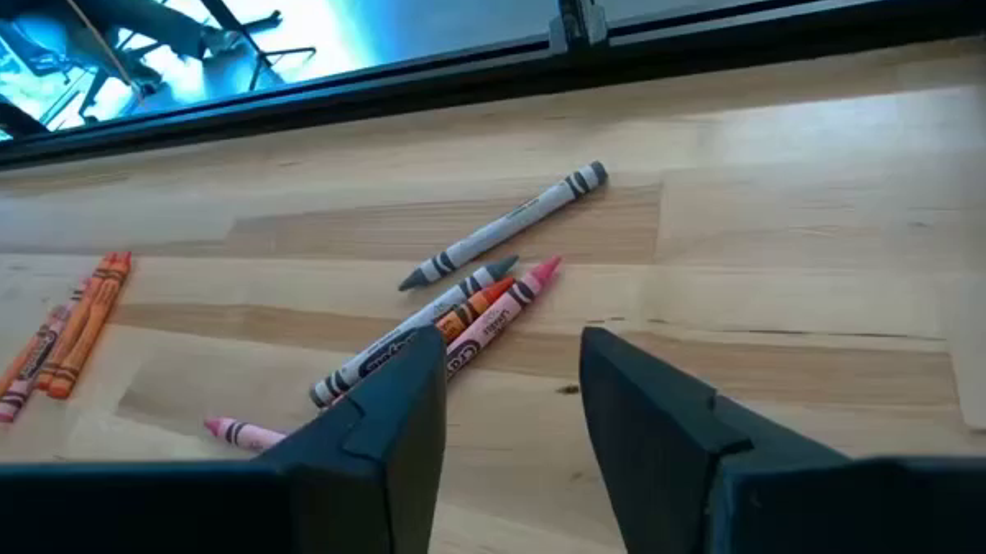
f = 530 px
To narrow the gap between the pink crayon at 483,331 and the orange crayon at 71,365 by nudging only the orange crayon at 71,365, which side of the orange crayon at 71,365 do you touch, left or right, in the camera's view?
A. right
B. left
B.
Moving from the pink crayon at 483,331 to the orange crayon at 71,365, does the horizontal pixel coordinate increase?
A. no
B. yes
A.
